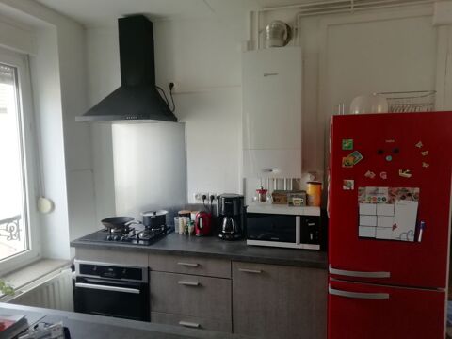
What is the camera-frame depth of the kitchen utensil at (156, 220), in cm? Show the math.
Opposite edges: (141, 219), (166, 219)
Actual size parallel to the image plane ≈ 20.5 cm
Apparent size = 166 - 141 = 25 px
Focal length ≈ 340 px
Depth = focal length * actual size / apparent size = 340 * 20.5 / 25 = 278.8 cm
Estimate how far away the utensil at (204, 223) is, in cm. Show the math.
Opposite edges: (203, 210), (203, 236)
Actual size parallel to the image plane ≈ 19.8 cm
Apparent size = 236 - 210 = 26 px
Depth = focal length * actual size / apparent size = 340 * 19.8 / 26 = 258.9 cm
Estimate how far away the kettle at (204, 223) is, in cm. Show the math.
Opposite edges: (203, 210), (203, 236)
Actual size parallel to the image plane ≈ 19.8 cm
Apparent size = 236 - 210 = 26 px
Depth = focal length * actual size / apparent size = 340 * 19.8 / 26 = 258.9 cm
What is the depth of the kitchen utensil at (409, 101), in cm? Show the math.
Opposite edges: (376, 94), (435, 92)
Actual size parallel to the image plane ≈ 36.9 cm
Apparent size = sqrt((435 - 376)^2 + (94 - 92)^2) = 59 px
Depth = focal length * actual size / apparent size = 340 * 36.9 / 59 = 212.6 cm
